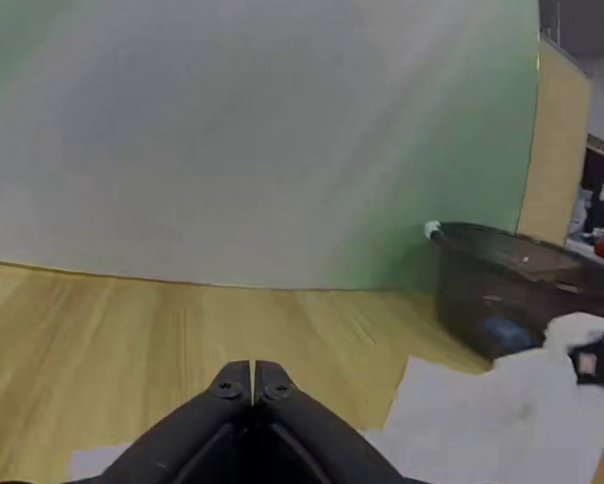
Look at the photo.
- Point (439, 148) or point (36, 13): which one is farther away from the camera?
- point (439, 148)
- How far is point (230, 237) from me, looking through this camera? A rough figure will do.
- 55 centimeters
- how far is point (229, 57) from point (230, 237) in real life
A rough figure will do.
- 28 centimeters
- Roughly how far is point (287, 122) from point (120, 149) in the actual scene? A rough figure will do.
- 26 centimeters
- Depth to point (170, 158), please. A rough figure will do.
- 49 centimeters
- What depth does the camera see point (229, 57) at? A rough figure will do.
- 47 centimeters
